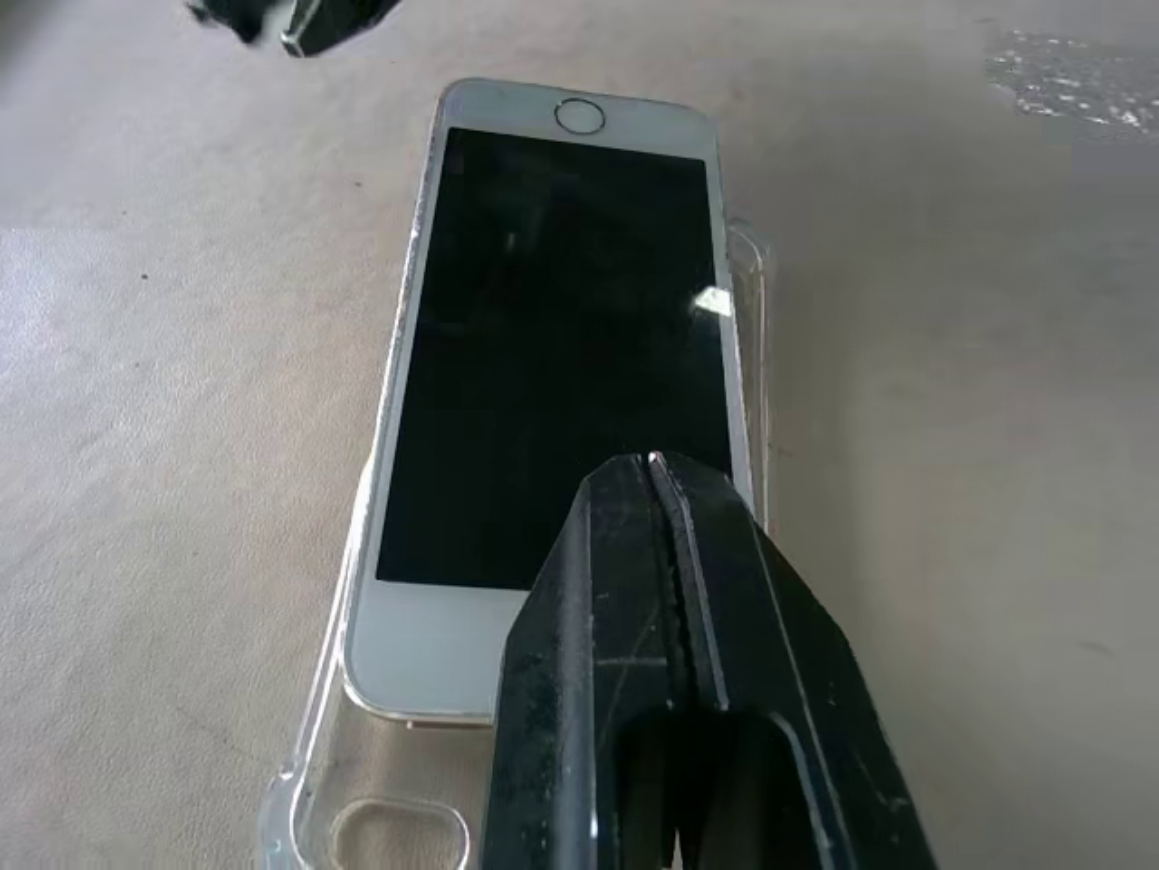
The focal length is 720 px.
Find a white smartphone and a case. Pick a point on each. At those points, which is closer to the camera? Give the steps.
White smartphone: pixel (565, 330), depth ≈ 11.8 cm
Case: pixel (368, 792), depth ≈ 9.3 cm
Compare the depths: 9.3 < 11.8
Closer: case
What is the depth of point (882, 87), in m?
0.18
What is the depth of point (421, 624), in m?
0.09
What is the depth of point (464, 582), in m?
0.09
